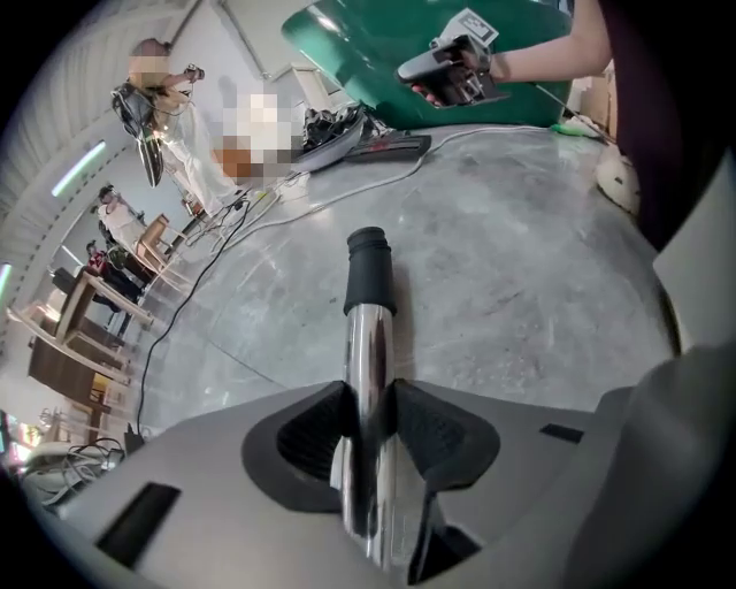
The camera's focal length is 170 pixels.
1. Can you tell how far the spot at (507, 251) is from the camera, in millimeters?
About 150 mm.
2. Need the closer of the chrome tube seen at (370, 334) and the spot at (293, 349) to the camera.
The chrome tube seen at (370, 334).
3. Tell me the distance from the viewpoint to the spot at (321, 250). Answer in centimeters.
About 24.6 cm.
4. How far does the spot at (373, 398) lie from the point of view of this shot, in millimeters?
About 94 mm.
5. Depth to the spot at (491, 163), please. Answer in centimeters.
About 25.2 cm.
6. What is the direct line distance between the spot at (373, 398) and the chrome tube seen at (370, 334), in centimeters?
About 4.0 cm.
